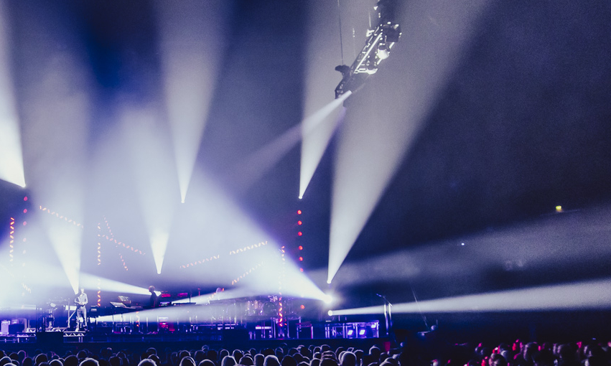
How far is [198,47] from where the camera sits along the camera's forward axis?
1150 cm

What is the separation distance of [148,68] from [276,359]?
24.3ft

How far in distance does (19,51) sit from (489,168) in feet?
42.6

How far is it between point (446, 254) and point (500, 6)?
9.26 m

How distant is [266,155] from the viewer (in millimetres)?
19519

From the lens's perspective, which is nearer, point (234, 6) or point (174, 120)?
point (234, 6)

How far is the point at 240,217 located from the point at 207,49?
12.7m

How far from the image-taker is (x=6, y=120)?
12854 millimetres

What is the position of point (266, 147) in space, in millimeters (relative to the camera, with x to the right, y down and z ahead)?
(-1547, -1163, 18932)

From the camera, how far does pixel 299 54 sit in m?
12.5

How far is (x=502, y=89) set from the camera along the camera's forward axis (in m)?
14.4

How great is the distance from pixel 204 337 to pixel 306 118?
316 inches

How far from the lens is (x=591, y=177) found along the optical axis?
17.3m

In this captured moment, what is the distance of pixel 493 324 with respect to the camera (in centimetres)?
1739

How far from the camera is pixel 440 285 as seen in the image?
18.6m

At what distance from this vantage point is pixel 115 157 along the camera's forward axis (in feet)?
57.3

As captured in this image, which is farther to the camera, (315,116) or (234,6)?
(315,116)

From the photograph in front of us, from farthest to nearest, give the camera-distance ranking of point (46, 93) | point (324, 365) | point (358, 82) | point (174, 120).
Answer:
point (174, 120), point (46, 93), point (358, 82), point (324, 365)

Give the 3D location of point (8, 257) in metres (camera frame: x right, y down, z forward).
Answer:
(-10.47, 2.53, 16.77)

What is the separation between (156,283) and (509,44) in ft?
69.7

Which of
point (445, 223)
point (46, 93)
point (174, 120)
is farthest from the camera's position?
point (445, 223)

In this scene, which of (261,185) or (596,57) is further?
(261,185)

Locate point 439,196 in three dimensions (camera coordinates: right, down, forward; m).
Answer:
(3.80, 0.55, 17.88)
